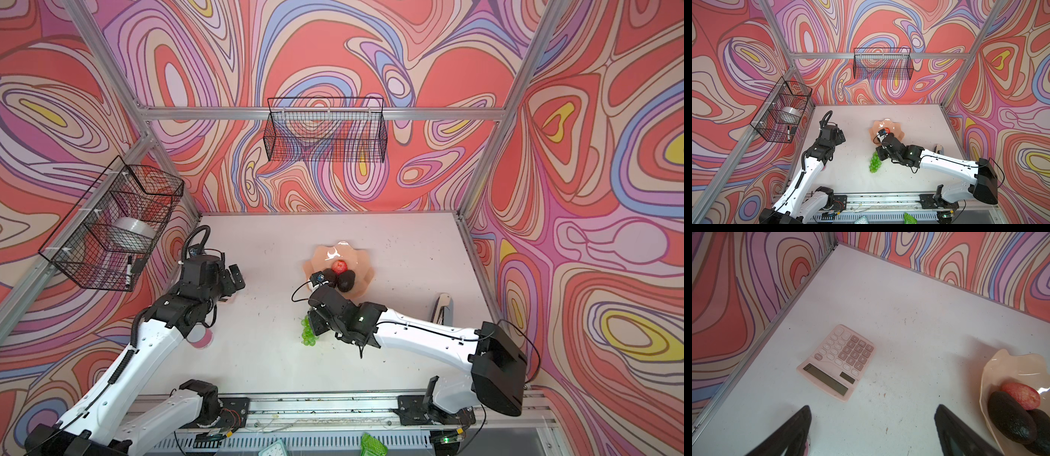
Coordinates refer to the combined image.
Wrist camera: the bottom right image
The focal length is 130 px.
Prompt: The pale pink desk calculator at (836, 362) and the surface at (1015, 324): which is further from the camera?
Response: the surface at (1015, 324)

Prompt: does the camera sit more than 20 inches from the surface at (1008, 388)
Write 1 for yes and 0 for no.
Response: 0

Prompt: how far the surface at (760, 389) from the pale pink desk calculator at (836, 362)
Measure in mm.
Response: roughly 164 millimetres

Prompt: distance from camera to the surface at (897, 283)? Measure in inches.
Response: roughly 16.7 inches

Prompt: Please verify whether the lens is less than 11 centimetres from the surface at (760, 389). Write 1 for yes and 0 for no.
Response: 0

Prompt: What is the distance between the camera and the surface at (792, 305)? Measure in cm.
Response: roughly 35.4 centimetres

